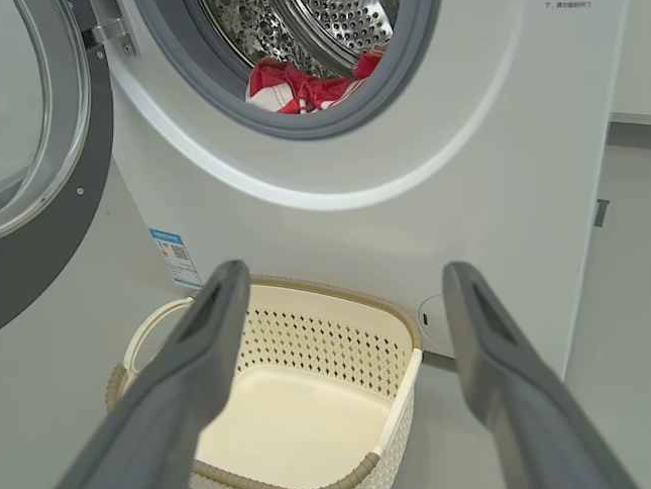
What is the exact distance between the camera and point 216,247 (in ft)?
2.176

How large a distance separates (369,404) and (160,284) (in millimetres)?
449

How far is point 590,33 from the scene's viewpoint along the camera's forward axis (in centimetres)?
33.2

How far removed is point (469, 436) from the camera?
1.751ft

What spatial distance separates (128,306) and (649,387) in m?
0.747

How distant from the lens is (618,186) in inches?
34.42

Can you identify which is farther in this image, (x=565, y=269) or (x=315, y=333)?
(x=315, y=333)

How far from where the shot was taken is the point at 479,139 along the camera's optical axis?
410 millimetres

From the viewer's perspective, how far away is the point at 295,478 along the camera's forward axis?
520mm

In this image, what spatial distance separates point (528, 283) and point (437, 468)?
217 millimetres

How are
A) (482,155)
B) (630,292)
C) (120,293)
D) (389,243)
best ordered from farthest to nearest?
(120,293) → (630,292) → (389,243) → (482,155)

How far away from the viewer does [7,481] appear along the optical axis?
0.574m

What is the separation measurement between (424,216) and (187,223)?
1.090 ft

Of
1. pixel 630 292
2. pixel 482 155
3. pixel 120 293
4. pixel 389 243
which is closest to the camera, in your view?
pixel 482 155

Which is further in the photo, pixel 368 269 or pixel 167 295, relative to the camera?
pixel 167 295

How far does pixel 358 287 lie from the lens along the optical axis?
0.583 meters

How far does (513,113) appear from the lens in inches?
15.20

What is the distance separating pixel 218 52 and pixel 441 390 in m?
0.467

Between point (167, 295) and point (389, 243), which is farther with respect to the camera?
point (167, 295)

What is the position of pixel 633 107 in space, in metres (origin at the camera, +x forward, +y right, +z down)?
(0.873, 0.543, -0.243)

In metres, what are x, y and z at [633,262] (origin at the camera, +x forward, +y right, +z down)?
(0.712, 0.448, 0.024)

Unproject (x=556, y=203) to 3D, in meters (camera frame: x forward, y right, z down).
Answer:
(0.413, 0.193, -0.035)

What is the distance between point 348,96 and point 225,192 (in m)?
0.201
